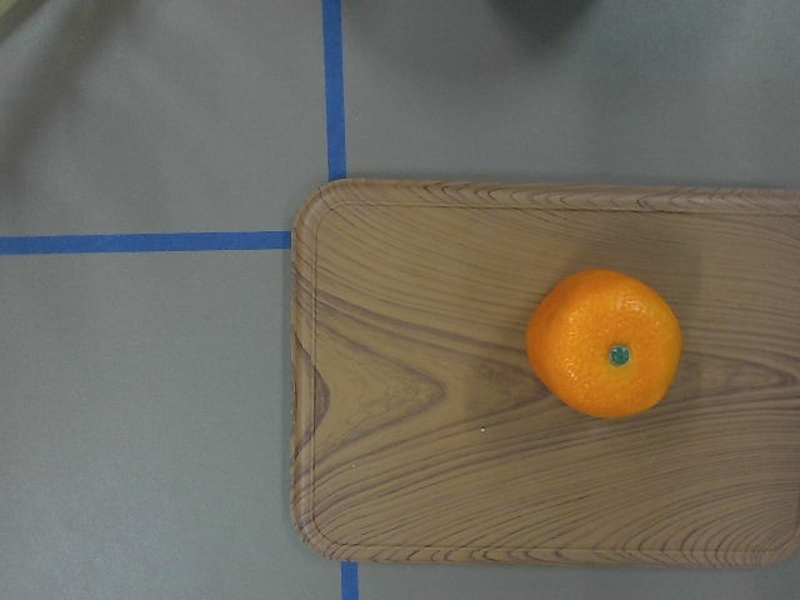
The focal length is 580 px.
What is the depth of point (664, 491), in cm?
33.7
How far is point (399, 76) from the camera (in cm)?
32.4
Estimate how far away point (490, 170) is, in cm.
32.7
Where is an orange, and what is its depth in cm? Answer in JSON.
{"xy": [604, 334], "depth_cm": 28.6}
